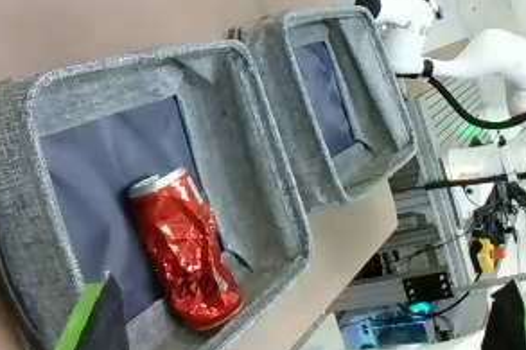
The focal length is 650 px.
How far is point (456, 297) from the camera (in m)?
2.034
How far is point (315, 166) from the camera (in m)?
0.689
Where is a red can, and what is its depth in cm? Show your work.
Position in the image: (178, 227)
Opposite edges: (154, 176), (221, 323)
Size in pixels = sqrt((221 - 154)^2 + (323 - 176)^2) = 162 px
Real size: about 13.1 cm
Distance from the camera = focal length * real size / size in pixels = 650 * 13.1 / 162 = 52.6 cm
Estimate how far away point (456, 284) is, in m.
2.008
